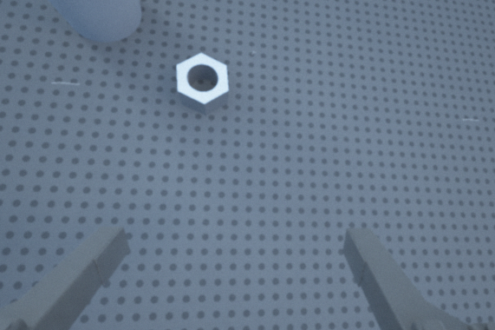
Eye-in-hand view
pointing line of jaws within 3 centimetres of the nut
No.
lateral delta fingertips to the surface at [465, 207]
20.0 centimetres to the right.
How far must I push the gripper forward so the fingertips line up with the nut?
14.8 centimetres.
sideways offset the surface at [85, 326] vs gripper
10.8 centimetres to the left.
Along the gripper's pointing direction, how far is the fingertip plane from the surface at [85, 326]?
3.0 centimetres.
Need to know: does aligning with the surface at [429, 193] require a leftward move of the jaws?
No.
